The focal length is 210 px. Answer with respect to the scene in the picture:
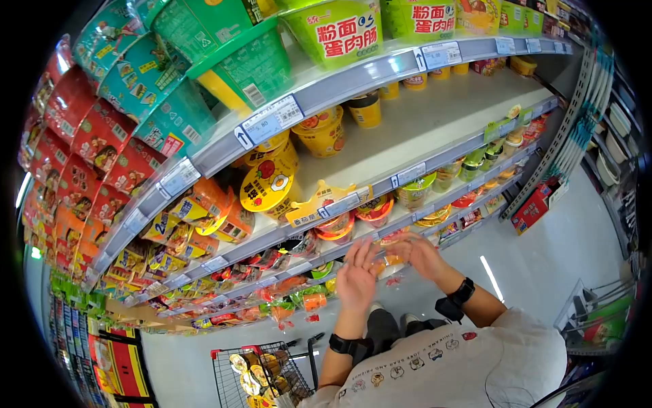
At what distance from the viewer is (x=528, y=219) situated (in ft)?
3.24

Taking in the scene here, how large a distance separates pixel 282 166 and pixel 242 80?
0.24m

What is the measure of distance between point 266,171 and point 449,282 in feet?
1.53

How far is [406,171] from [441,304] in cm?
30.2

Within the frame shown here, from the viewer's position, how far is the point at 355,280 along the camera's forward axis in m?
0.39

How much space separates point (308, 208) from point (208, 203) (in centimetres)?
21.7

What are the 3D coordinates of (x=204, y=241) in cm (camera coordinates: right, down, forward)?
(-35.0, 10.5, 48.5)

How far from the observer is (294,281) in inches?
34.52

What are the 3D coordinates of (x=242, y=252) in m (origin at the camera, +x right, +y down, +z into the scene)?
(-0.242, 0.131, 0.510)

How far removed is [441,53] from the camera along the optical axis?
0.22 m

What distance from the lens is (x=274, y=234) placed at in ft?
1.65

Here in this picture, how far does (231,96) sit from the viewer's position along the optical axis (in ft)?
0.74

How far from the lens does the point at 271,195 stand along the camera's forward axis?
40.8cm

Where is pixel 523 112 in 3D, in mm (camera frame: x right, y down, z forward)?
(597, -286, 400)

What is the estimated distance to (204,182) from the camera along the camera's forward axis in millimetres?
367

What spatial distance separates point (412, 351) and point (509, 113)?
0.62m

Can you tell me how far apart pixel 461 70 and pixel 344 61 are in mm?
660

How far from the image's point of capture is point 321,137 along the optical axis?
47.9cm
